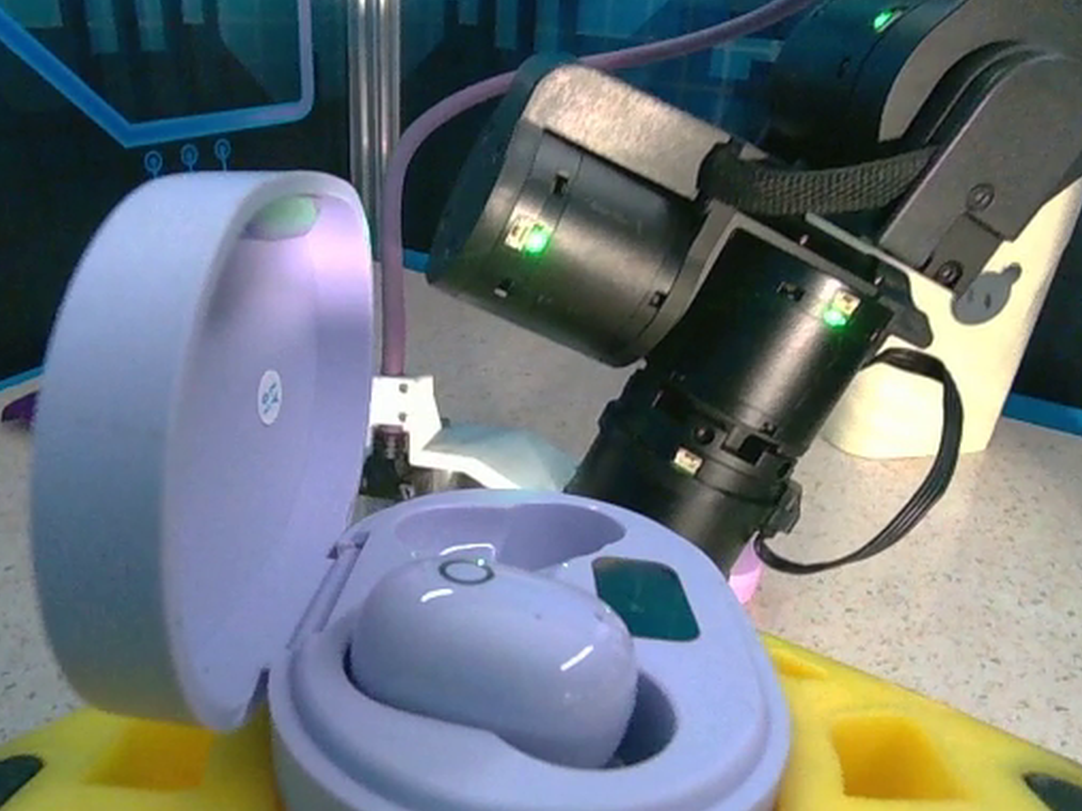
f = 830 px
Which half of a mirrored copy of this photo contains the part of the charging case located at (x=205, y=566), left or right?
right

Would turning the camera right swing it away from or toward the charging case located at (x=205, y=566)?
away from

